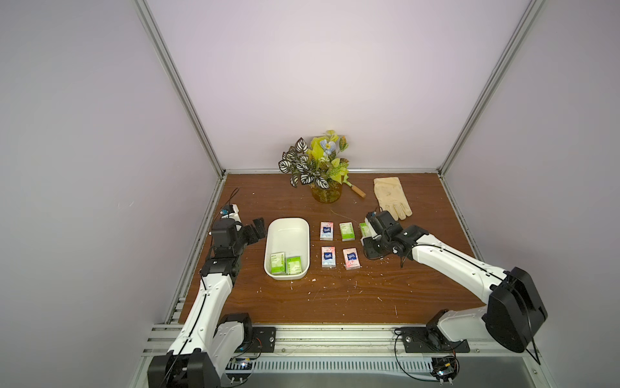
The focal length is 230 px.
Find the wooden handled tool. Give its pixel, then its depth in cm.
(358, 192), 112.9 cm
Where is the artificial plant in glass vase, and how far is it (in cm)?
(319, 164), 94.5 cm
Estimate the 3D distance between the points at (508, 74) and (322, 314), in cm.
108.3
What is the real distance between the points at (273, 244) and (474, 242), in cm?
87.3
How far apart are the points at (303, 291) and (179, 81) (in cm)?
91.2
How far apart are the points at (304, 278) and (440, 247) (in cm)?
51.7
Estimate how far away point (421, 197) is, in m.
1.13
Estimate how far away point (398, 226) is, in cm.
66.1
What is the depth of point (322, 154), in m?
0.99
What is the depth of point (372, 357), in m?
0.72
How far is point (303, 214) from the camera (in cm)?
108.7
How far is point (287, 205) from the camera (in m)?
1.09
